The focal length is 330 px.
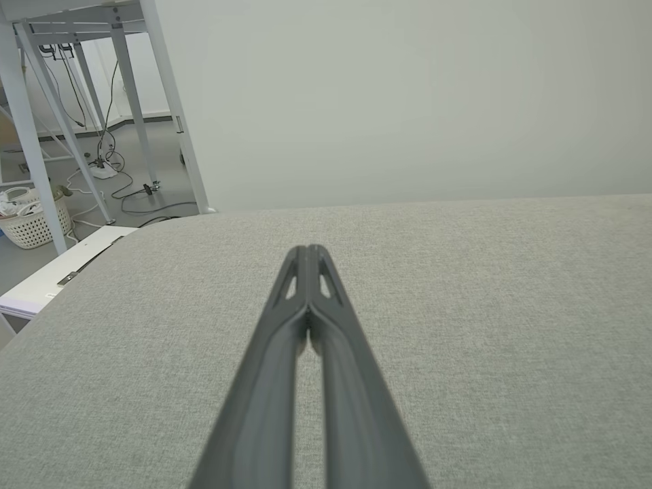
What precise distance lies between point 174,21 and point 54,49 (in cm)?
187.8

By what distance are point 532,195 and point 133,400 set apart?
2.452 feet

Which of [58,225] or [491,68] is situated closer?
[491,68]

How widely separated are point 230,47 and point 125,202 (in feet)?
3.917

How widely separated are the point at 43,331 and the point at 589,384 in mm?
463

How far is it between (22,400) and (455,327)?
0.348 meters

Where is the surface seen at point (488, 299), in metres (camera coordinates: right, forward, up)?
(0.137, 0.293, -0.046)

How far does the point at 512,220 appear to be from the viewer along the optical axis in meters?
0.405

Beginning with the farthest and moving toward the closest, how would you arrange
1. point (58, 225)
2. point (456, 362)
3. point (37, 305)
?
point (58, 225) > point (37, 305) > point (456, 362)

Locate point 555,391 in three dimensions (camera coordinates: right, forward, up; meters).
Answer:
(0.148, 0.226, -0.095)

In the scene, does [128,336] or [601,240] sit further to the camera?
[601,240]

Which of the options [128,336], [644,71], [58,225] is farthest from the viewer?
[58,225]

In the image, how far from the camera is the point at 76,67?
1954 mm

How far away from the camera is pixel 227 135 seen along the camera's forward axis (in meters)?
0.664

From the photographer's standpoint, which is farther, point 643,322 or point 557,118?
point 557,118

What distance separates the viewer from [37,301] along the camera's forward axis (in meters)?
0.635

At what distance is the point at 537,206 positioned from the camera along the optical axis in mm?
441

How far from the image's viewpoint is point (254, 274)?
0.342 m

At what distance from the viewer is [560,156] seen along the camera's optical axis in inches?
25.28

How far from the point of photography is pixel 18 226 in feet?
3.653

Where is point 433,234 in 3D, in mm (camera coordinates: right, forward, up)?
(120, 385, 11)

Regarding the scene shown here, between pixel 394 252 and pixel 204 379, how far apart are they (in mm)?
221

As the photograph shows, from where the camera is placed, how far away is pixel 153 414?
0.227m
